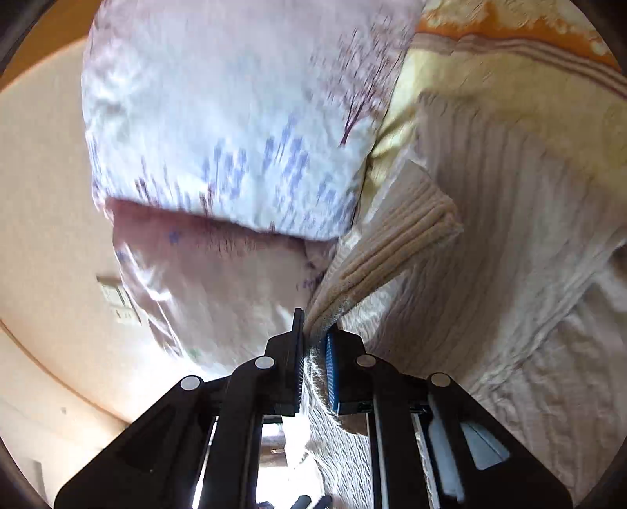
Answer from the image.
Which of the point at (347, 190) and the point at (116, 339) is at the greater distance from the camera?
The point at (116, 339).

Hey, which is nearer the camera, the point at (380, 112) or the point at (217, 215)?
The point at (380, 112).

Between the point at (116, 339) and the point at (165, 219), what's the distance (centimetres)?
63.4 centimeters.

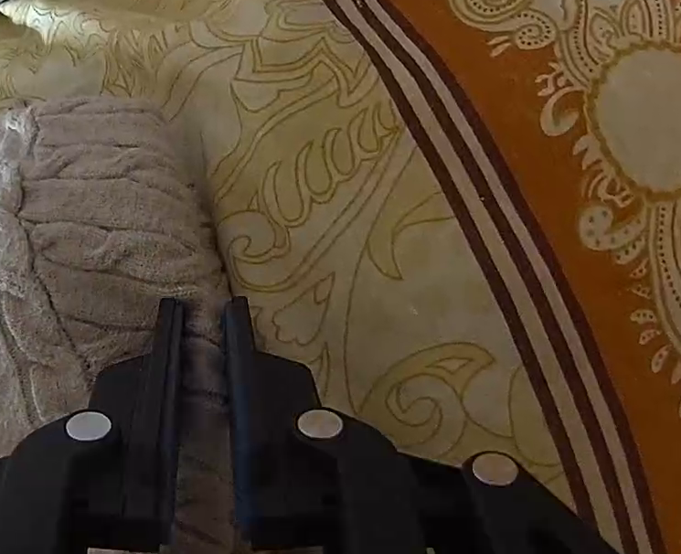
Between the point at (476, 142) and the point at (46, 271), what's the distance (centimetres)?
10.5 centimeters.

